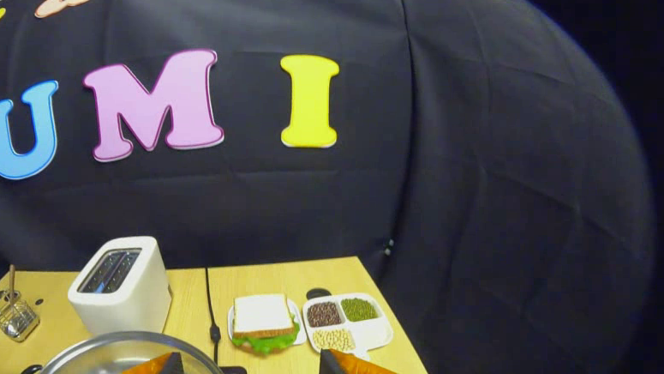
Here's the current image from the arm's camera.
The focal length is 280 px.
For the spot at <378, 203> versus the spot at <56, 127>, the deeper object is the spot at <378, 203>.
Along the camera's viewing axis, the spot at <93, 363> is 20 centimetres out.
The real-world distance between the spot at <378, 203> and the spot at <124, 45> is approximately 95 centimetres.
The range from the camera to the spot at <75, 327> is 32 centimetres.
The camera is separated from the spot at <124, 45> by 51 centimetres.
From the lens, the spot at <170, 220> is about 68 centimetres away.
